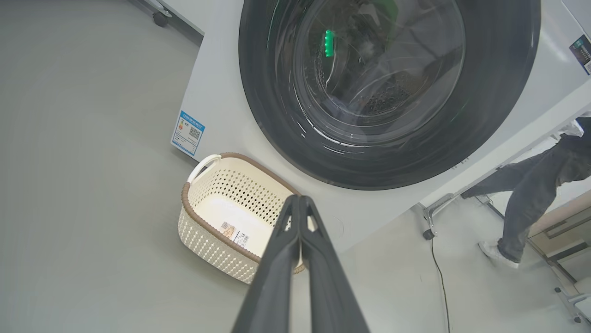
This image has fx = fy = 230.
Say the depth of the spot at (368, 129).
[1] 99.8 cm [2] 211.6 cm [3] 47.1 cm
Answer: 3
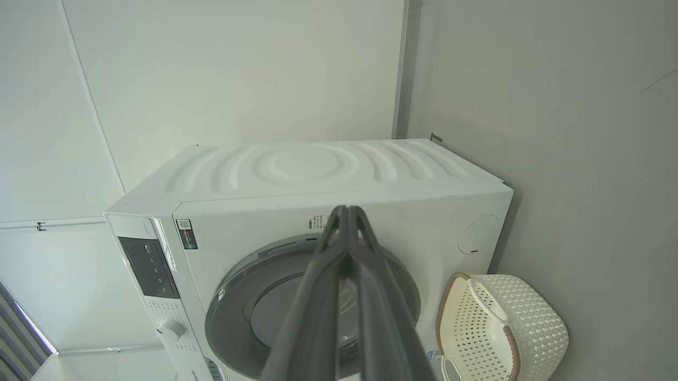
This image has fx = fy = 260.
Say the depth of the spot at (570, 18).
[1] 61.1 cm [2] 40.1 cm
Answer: 2
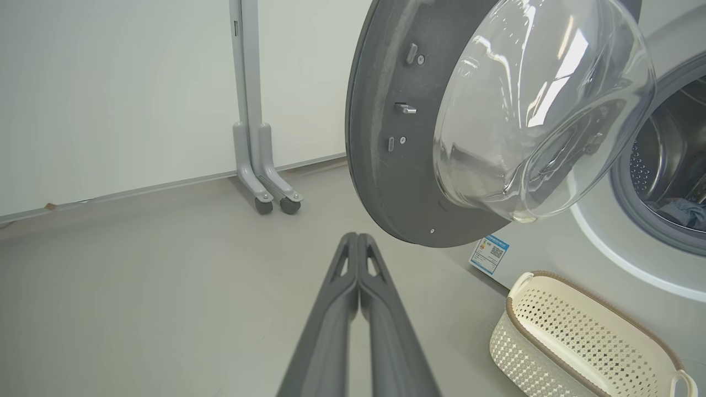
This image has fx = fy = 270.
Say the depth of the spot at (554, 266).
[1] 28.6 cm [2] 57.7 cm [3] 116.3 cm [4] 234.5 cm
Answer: 2
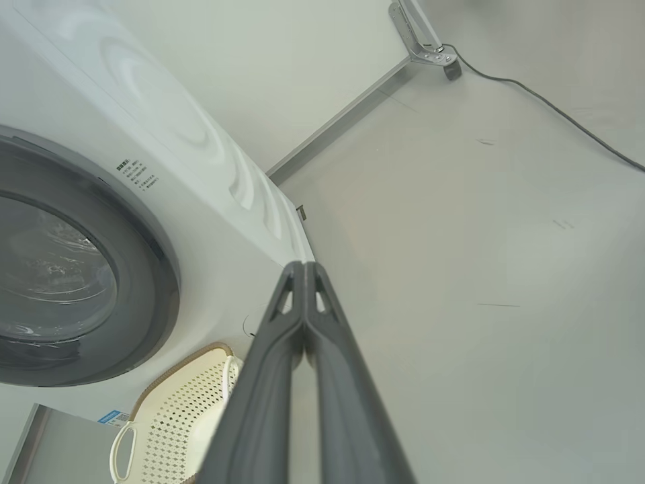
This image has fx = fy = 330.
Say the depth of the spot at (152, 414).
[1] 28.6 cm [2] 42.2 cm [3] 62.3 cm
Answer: 3
